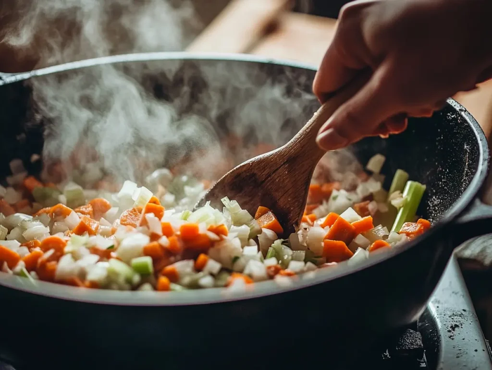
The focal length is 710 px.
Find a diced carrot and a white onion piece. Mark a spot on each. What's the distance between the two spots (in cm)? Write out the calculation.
Diced carrot: at (336, 251), depth ≈ 43.1 cm
White onion piece: at (132, 246), depth ≈ 38.2 cm
Gap across the image ≈ 11.6 cm
Depth gap = 43.1 − 38.2 = 4.9 cm
Straight-line distance = √(gap across the image² + depth gap²) = √(11.6² + 4.9²) = 12.6 cm
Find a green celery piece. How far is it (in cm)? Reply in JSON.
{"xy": [410, 204], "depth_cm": 48.1}
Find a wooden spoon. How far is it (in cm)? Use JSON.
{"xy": [280, 169], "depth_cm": 46.0}
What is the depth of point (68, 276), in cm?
36.7
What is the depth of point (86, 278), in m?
0.37
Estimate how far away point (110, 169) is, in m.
0.56
